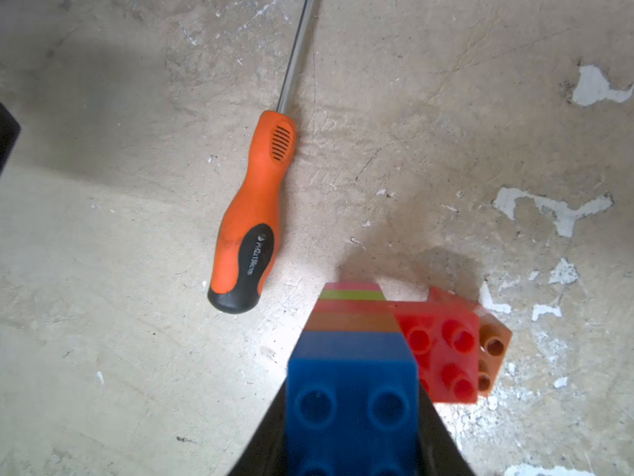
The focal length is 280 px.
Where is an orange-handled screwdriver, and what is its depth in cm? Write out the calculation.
Pixel: (252, 220)
Edge pixels: (232, 313), (299, 21)
Size in the image = √((299 − 232)² + (313 − 21)²) = 300 px
Actual size ≈ 16.8 cm
Depth = focal length × actual size ÷ size in the image = 280 × 16.8 ÷ 300 = 15.7 cm
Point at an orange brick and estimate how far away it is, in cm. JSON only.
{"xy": [493, 353], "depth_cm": 12.5}
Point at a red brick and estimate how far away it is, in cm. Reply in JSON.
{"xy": [440, 353], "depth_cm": 10.9}
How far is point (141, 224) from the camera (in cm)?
19.0
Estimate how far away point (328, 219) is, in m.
0.174
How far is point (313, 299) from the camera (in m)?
0.177
